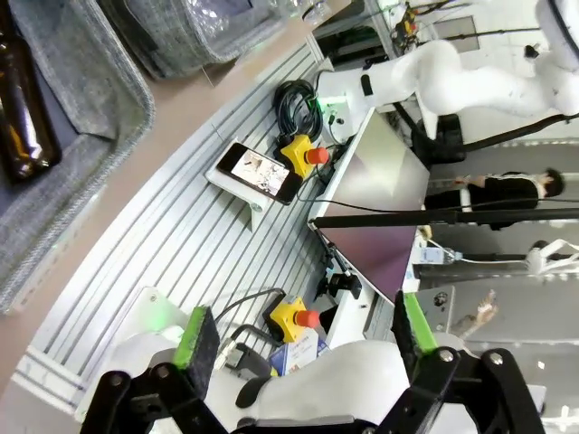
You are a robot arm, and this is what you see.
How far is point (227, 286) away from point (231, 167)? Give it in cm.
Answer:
22.0 cm
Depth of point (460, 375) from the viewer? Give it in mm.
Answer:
88 mm
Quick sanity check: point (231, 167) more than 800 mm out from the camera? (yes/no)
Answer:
No
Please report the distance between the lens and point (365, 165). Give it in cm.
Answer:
95.7 cm
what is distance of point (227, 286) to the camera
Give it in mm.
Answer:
602 mm
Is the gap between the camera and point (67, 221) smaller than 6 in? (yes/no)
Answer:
No
